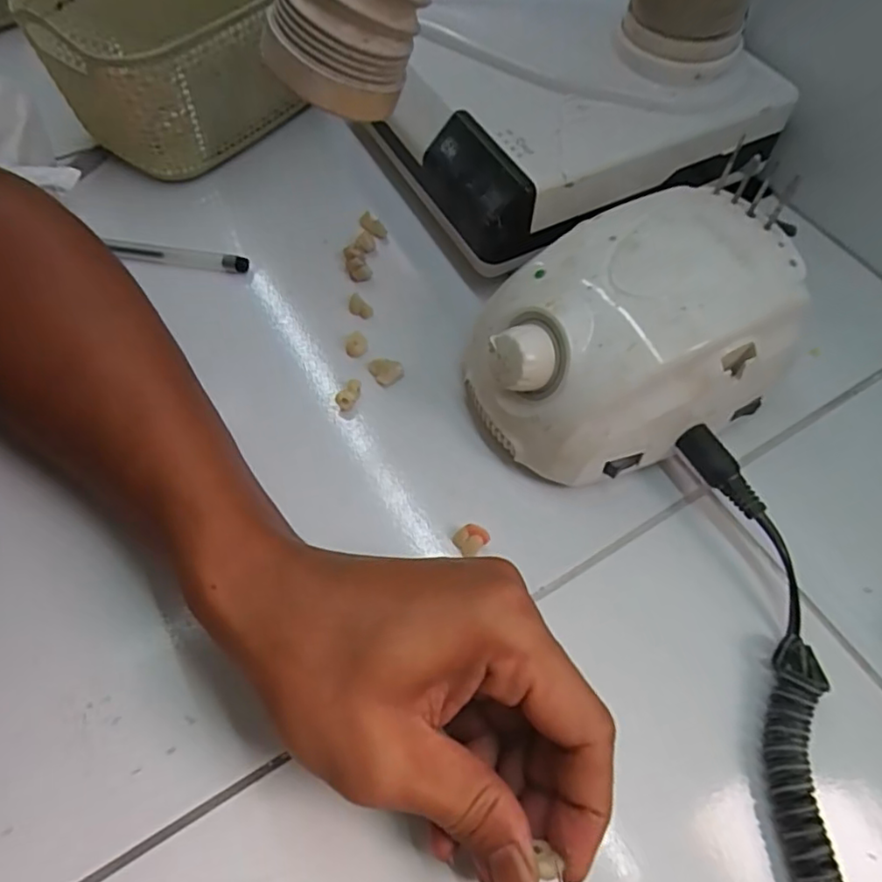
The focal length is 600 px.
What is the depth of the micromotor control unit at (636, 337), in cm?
28.5
